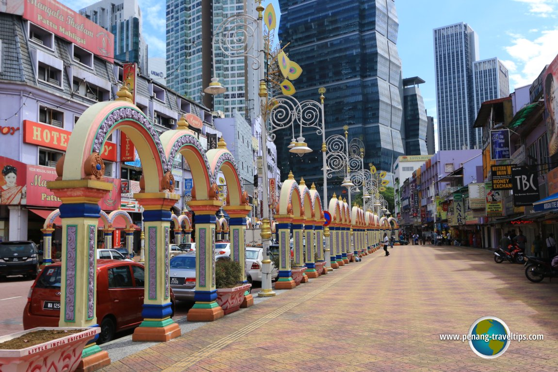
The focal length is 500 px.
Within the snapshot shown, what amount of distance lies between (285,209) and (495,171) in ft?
39.5

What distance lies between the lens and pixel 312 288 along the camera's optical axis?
55.2 ft

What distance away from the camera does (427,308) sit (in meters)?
11.4

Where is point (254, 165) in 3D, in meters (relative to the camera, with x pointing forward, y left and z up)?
(76.88, 3.70, 3.21)

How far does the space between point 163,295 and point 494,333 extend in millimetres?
5501

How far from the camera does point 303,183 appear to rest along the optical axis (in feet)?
70.5

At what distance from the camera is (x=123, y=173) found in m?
39.0

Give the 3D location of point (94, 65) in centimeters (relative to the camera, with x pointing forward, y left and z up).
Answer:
(3647, 1344, 878)

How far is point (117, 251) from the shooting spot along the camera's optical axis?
2477 centimetres

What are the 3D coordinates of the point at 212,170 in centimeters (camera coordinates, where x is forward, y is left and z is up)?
(1134, 151, 35)

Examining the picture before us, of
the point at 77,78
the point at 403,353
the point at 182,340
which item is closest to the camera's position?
the point at 403,353

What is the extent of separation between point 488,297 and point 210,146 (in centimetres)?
4262

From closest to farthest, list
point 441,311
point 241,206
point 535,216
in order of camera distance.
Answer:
point 441,311 < point 241,206 < point 535,216

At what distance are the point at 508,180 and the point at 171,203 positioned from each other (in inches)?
768

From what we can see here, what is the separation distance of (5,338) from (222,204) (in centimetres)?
695

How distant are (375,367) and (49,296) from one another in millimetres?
5462

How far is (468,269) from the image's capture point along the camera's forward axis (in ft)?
73.4

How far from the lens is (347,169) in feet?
105

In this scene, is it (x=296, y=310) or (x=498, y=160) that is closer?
(x=296, y=310)

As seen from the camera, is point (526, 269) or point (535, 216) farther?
point (535, 216)

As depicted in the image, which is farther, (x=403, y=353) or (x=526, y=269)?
(x=526, y=269)

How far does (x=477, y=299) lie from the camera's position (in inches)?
496

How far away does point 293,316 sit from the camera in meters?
11.0
